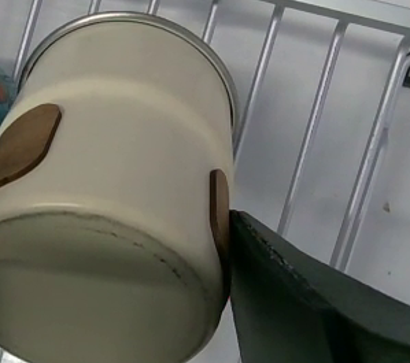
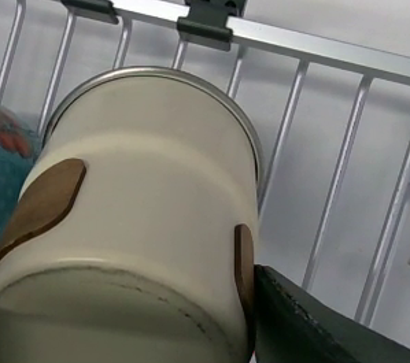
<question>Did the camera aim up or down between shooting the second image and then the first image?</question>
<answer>down</answer>
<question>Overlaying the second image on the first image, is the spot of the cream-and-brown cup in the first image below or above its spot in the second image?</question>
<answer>above</answer>
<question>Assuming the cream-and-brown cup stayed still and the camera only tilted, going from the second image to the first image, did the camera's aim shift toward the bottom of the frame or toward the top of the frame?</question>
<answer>toward the bottom of the frame</answer>
